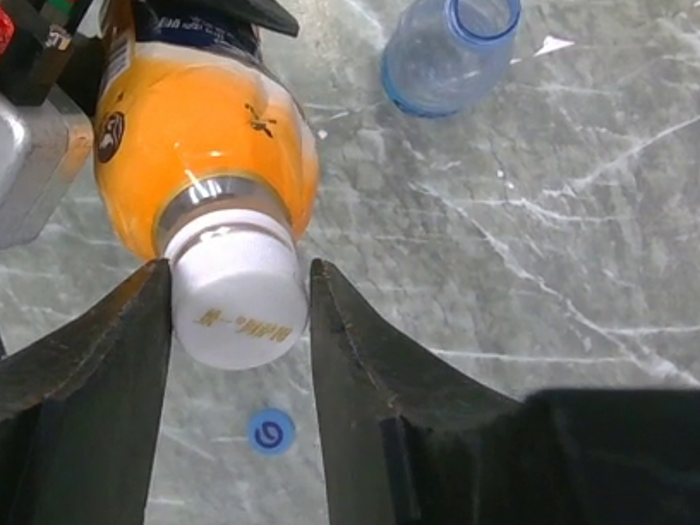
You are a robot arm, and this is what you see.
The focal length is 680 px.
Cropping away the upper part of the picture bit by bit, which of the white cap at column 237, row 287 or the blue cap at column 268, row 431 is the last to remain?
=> the blue cap
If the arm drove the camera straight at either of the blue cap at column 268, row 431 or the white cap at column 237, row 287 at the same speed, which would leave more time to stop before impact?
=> the blue cap
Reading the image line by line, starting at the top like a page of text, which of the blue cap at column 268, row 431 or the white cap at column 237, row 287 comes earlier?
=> the white cap
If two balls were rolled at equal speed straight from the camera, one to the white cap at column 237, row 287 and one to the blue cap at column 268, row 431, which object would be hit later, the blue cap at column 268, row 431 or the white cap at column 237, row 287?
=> the blue cap
